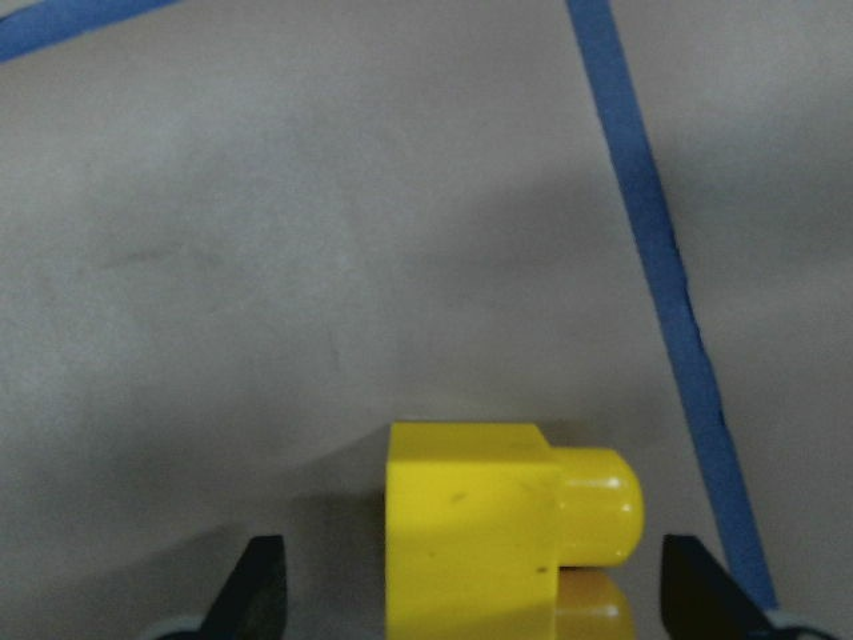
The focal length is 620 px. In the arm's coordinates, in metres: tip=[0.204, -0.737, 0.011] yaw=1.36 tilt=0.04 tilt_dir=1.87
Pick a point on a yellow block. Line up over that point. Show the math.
Yellow block: at (488, 535)
Going straight down, the gripper lands at: (477, 544)
Offset right in the picture ~ 0.000 m
Offset up in the picture ~ 0.014 m
Picture right, in the arm's axes = (cos(yaw), sin(yaw)) = (cos(1.36), sin(1.36)) = (0.209, 0.978)
Picture up, in the arm's axes = (-sin(yaw), cos(yaw)) = (-0.978, 0.209)
Move = offset right * picture right + offset up * picture up = 0.000 * (0.209, 0.978) + 0.014 * (-0.978, 0.209) = (-0.014, 0.003) m
New position = tip + move = (0.204, -0.737) + (-0.014, 0.003) = (0.190, -0.734) m
Length of the move = sqrt((-0.014)**2 + 0.003**2) = 0.014 m
Already lined up (within 0.02 m)? 0.014 < 0.02, so yes
